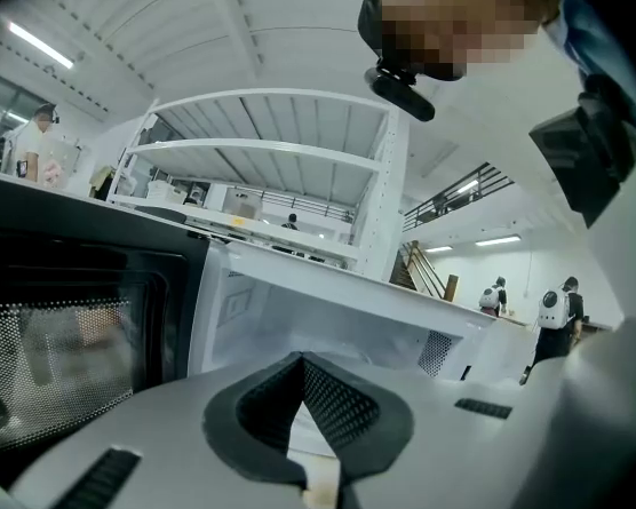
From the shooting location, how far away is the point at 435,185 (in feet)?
14.675

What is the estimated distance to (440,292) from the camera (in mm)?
3626

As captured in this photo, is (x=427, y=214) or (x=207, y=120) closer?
(x=207, y=120)

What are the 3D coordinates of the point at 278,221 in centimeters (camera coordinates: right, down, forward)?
(-123.5, -106.5, 534.0)

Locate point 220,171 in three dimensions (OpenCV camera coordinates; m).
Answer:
(-0.733, -0.658, 1.145)

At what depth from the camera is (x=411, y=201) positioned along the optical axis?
552.8 centimetres

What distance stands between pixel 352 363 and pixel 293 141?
5.190 ft

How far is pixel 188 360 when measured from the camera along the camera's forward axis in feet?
0.447

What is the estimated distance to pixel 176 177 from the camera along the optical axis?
1370 millimetres

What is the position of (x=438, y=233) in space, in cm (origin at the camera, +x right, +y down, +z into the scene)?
(343.7, -62.9, 447.3)

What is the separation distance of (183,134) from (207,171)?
0.714 metres

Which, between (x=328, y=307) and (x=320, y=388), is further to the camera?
(x=328, y=307)

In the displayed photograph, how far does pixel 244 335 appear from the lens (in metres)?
0.312

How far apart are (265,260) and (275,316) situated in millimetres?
299

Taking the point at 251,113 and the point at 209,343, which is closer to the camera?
the point at 209,343

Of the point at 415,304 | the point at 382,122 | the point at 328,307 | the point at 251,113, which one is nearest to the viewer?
the point at 415,304

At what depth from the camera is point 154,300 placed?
0.099 metres

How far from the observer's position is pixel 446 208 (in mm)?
4235

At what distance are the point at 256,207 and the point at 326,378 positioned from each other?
48.24 inches

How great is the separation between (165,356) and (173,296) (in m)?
0.062

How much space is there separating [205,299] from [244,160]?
1098 millimetres

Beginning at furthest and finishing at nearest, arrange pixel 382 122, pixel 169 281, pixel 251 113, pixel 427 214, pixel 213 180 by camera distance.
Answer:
pixel 427 214 > pixel 213 180 > pixel 251 113 > pixel 382 122 > pixel 169 281

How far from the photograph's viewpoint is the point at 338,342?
16.03 inches
